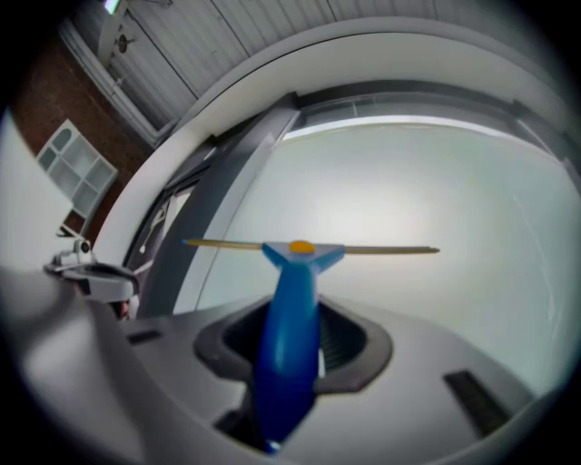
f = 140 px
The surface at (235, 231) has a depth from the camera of 0.350 m.
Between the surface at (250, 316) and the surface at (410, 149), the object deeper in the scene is the surface at (410, 149).
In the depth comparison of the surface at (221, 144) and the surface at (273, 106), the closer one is the surface at (273, 106).
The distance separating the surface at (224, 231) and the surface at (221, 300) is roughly 0.186 m.
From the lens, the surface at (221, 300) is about 0.258 m away.
